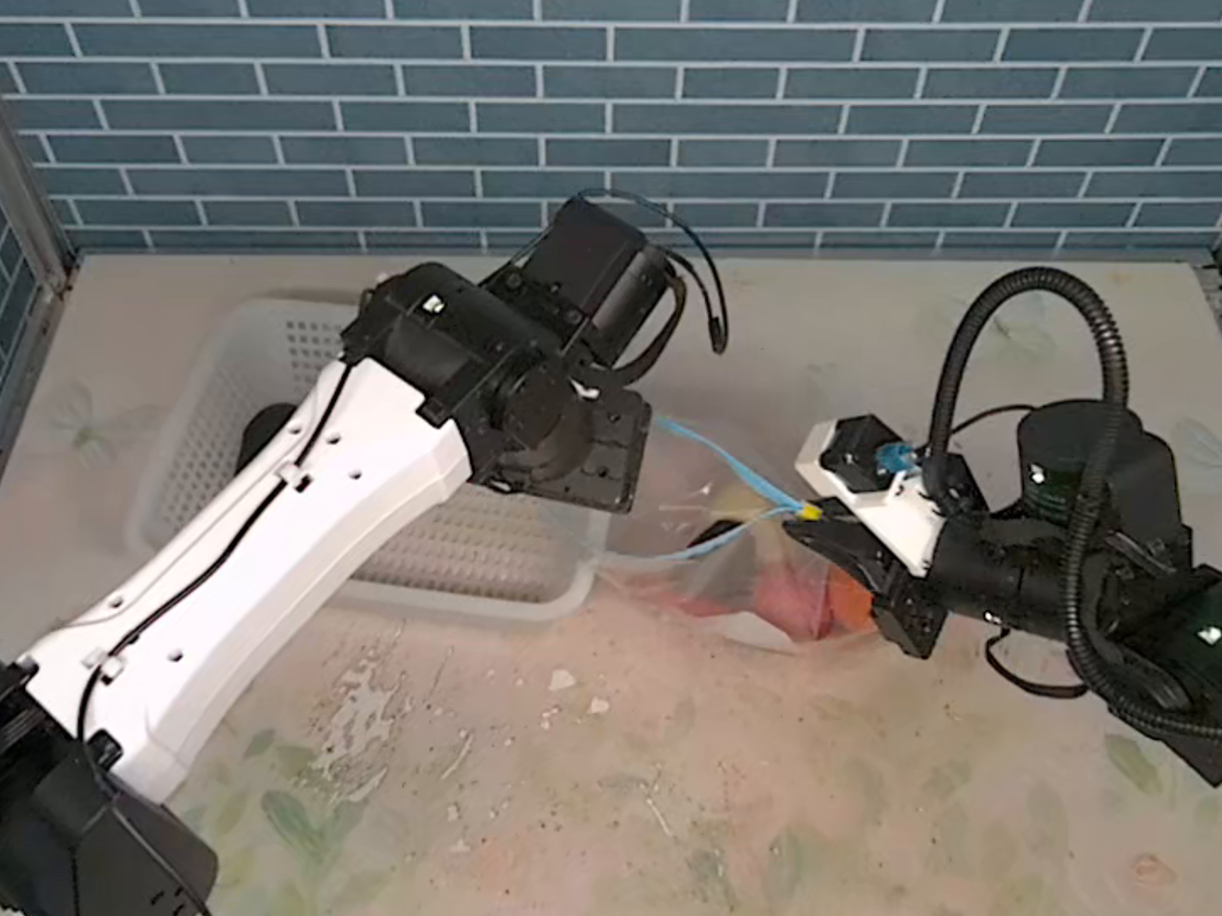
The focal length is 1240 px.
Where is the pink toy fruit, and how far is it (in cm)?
(800, 594), 79.1 cm
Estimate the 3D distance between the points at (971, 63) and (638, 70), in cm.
29.3
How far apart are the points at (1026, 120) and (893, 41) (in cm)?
16.5
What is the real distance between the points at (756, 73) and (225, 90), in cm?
47.5
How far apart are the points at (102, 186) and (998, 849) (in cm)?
98.2
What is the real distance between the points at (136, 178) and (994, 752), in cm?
91.8
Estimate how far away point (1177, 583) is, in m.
0.594
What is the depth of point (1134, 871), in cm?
86.5
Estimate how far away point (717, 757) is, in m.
0.911
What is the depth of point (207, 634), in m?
0.458
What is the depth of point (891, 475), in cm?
62.8
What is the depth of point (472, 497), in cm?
105.3
